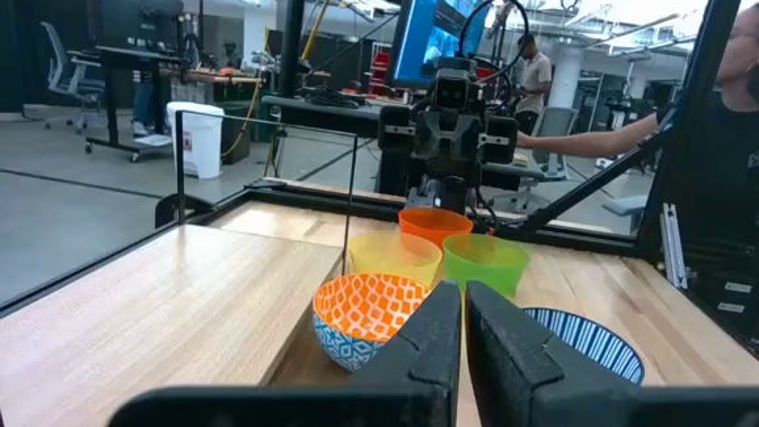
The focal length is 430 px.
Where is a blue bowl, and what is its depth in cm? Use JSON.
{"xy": [579, 331], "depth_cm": 39.8}
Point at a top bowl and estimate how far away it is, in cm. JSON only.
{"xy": [418, 217], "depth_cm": 70.6}
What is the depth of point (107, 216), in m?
2.830
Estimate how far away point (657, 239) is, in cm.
75.5
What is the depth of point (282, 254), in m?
0.482
